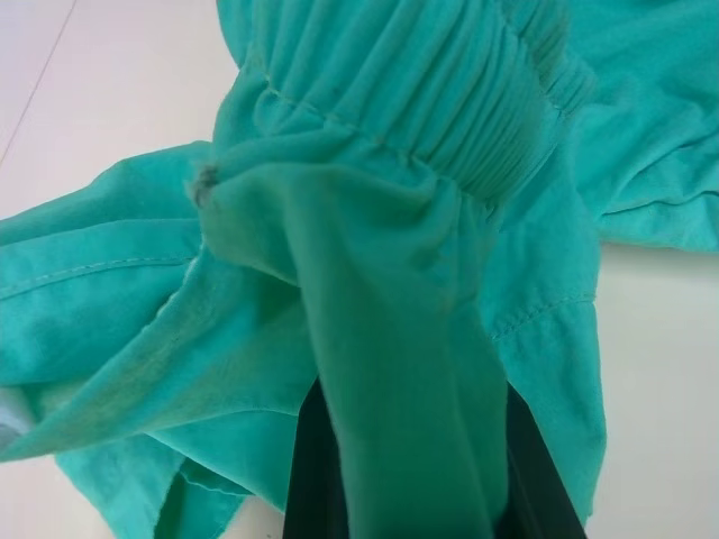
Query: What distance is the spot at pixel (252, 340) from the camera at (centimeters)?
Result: ~8.0 cm
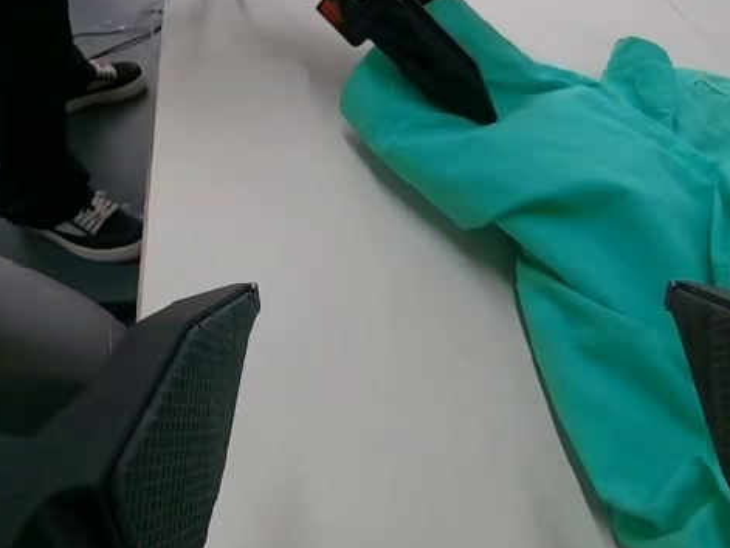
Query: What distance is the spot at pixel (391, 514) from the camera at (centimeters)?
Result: ~18.6 cm
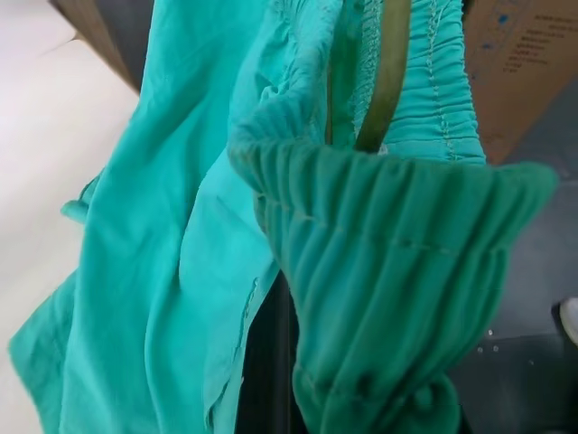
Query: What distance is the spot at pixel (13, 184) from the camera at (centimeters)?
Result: ~29.6 cm
